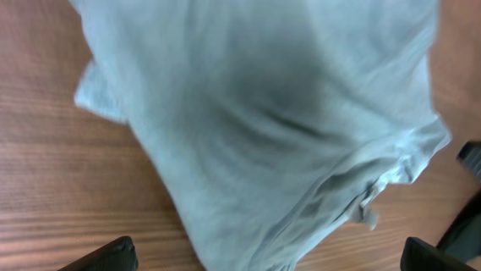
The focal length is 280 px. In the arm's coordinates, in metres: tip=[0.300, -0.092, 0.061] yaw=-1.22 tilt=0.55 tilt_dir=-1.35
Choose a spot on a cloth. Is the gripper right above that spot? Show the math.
Cloth: at (267, 92)
Where the gripper would land: (201, 158)
Gap right in the image ≈ 0.043 m
Gap up in the image ≈ 0.030 m
Image right, in the arm's axes = (cos(yaw), sin(yaw)) = (cos(-1.22), sin(-1.22)) = (0.344, -0.939)
Image up, in the arm's axes = (-sin(yaw), cos(yaw)) = (0.939, 0.344)
Move = gap right × image right + gap up × image up = 0.043 × (0.344, -0.939) + 0.030 × (0.939, 0.344) = (0.043, -0.030) m
New position = tip + move = (0.300, -0.092) + (0.043, -0.030) = (0.343, -0.122) m
Distance to move = √(0.043² + (-0.030)²) = 0.052 m
Lined up (within 0.02 m)? 0.052 ≥ 0.02, so no
